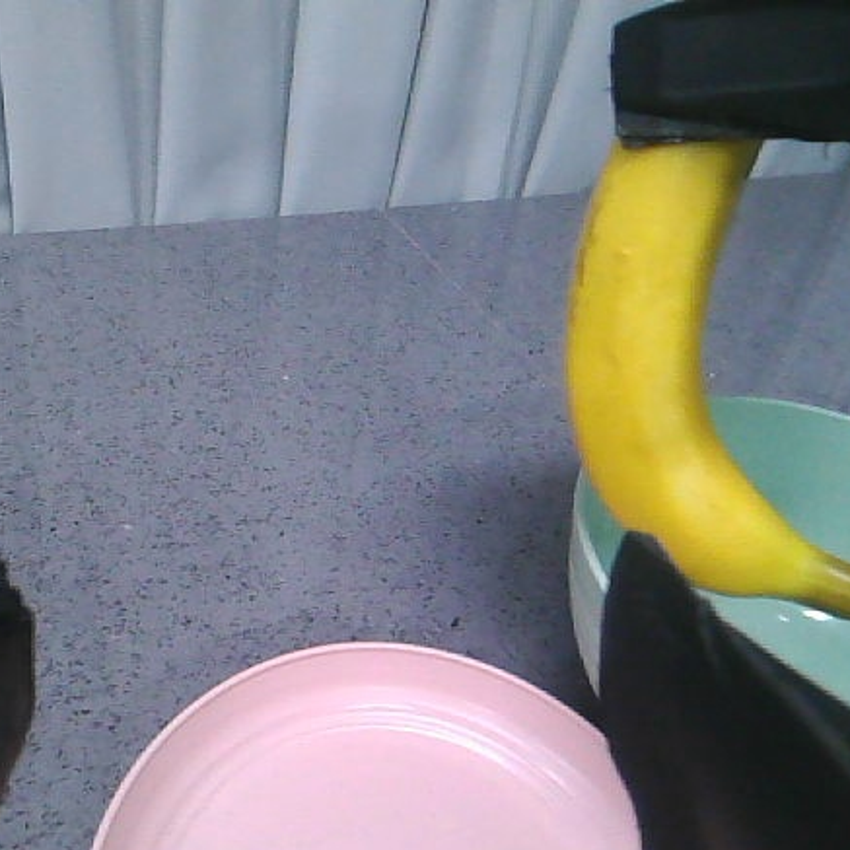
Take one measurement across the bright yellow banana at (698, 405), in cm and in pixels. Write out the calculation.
Physical span ≈ 13.6 cm
Endpoints: (627, 149), (751, 593)
Span in pixels = √((751 − 627)² + (593 − 149)²) = 461 px
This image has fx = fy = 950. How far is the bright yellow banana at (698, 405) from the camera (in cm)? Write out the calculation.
Distance = focal length × physical span / span in pixels = 950 × 13.6 / 461 = 28.0 cm
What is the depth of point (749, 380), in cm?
61.1
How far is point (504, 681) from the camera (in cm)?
35.4
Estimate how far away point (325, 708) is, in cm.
35.2
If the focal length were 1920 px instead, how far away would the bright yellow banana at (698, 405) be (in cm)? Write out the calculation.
Distance = focal length × physical span / span in pixels = 1920 × 13.6 / 461 = 56.6 cm
